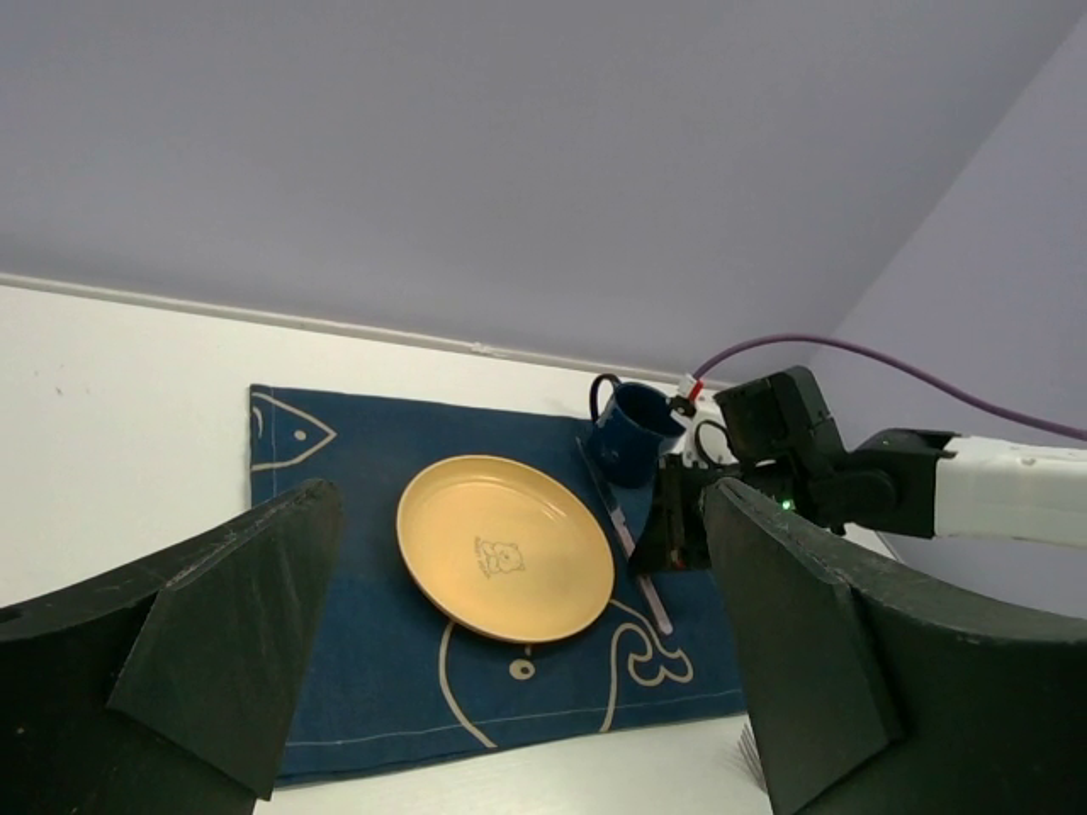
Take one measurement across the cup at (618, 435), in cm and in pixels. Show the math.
Physical size ≈ 10.6 cm
Endpoints: (598, 465), (651, 388)
Size in the image = √((651 - 598)² + (465 - 388)²) = 93 px
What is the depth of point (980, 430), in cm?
83.7
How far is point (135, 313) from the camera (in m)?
0.64
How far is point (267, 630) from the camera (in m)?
0.11
